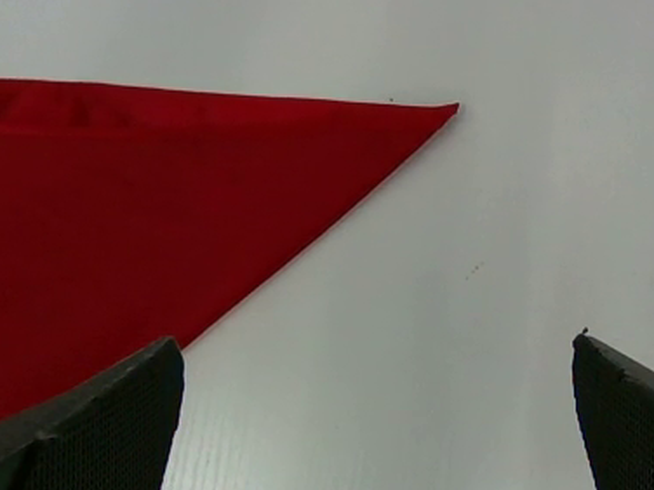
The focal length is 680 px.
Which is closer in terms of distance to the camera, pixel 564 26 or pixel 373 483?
pixel 373 483

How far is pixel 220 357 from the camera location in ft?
1.310

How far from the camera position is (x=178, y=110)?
448mm

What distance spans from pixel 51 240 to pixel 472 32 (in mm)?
297

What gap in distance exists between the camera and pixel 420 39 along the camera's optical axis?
1.446 feet

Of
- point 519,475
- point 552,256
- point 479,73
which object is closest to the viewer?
point 519,475

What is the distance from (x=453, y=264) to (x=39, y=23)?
0.334 meters

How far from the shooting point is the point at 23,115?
0.465m

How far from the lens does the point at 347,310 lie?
1.299ft

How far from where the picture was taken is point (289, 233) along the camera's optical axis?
0.412 m

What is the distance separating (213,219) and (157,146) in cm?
6.4

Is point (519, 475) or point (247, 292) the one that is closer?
point (519, 475)

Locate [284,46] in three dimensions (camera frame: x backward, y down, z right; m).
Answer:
(-0.454, -0.132, -0.028)

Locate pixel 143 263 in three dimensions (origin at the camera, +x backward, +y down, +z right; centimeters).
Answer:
(-42.0, 1.1, -11.0)

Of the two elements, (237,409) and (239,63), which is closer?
(237,409)

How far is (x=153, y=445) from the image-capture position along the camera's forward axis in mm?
131

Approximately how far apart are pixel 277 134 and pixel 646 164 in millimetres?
226

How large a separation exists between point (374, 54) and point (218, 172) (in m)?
0.127

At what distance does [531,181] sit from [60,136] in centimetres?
30.3

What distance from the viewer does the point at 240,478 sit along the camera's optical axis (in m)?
0.378

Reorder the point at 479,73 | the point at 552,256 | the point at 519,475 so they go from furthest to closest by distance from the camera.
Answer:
the point at 479,73
the point at 552,256
the point at 519,475

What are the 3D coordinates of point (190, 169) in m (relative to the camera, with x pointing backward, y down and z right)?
(-0.433, -0.047, -0.085)

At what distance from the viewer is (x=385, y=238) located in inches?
15.95
